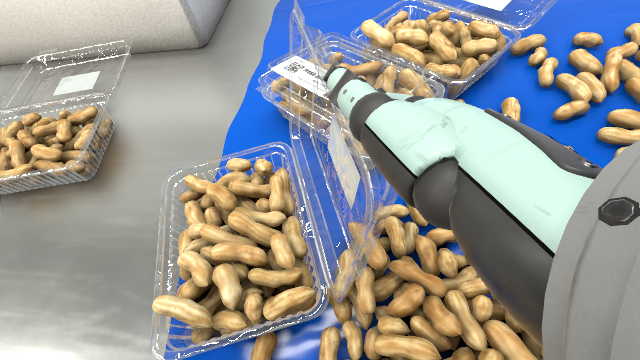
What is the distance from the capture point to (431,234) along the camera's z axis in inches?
10.35

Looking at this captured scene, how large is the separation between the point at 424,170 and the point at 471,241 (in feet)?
0.075

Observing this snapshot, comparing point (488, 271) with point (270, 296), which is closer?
point (488, 271)

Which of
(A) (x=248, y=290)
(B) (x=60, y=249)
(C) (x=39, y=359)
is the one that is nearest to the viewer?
(A) (x=248, y=290)

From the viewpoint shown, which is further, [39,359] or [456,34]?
[456,34]

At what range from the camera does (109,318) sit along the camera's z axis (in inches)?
10.68

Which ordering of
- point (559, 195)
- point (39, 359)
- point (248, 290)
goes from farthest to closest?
point (39, 359)
point (248, 290)
point (559, 195)

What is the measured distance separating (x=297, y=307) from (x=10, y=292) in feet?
0.941

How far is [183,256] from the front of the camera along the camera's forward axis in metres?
0.246

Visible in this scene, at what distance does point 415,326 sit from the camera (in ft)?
0.698

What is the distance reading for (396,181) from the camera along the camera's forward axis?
0.281ft

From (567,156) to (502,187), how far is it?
14mm

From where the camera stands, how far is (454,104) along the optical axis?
0.095 metres

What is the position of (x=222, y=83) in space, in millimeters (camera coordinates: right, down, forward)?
(-141, -140, 455)

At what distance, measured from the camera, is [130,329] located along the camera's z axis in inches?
10.37

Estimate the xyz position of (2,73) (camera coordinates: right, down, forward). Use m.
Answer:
(-0.567, -0.190, 0.562)

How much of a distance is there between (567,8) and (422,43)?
267mm

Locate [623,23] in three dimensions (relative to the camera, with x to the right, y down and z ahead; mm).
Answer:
(401, -207, 416)

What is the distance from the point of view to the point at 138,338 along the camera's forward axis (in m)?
0.258

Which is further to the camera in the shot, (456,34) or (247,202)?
(456,34)

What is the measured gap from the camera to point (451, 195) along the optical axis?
0.241ft

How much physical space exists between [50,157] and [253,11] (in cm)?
40.4

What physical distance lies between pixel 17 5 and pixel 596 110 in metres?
0.792
